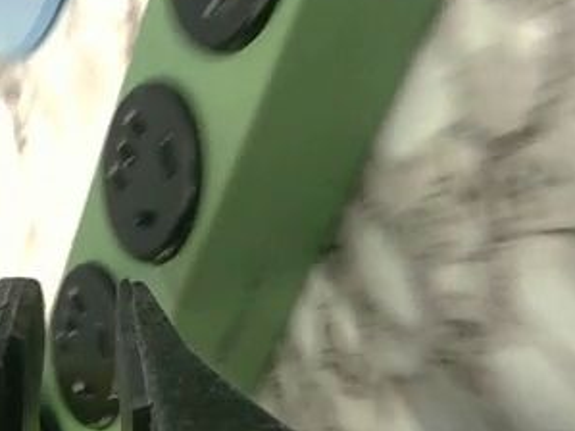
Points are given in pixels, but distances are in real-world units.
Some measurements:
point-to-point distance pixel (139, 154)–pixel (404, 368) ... 2.5 inches
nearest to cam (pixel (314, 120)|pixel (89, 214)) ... pixel (314, 120)
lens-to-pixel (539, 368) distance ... 5.3 inches
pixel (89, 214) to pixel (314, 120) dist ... 2.5 inches
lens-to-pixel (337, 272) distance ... 6.6 inches
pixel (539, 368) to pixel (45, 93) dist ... 7.6 inches
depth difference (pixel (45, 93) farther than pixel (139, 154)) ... 4.4 inches
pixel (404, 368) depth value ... 6.1 inches
